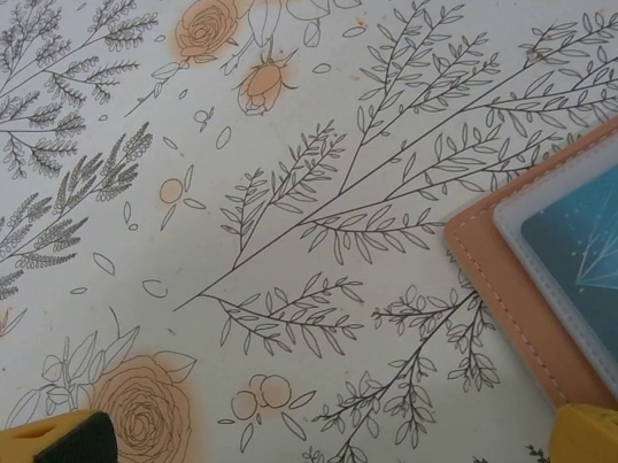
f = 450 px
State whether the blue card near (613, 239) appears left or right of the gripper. right
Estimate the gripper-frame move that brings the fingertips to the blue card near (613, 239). right 6.4cm, then up 3.3cm, then forward 2.5cm
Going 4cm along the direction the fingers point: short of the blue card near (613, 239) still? no
